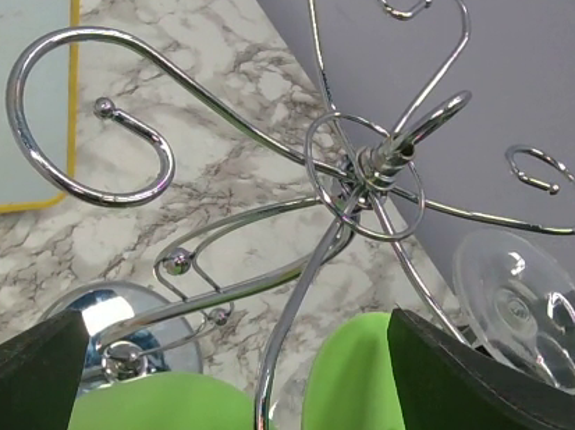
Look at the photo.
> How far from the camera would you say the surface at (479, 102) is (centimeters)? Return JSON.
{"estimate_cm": 66.8}
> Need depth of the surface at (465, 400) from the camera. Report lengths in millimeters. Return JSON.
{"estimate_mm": 95}
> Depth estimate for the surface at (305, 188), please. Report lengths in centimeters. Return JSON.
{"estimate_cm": 66.3}
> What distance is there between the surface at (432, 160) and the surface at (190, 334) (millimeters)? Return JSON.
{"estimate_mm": 421}
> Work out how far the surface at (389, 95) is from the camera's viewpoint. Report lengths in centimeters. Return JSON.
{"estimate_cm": 74.2}
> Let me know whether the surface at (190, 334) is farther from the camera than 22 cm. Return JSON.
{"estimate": true}
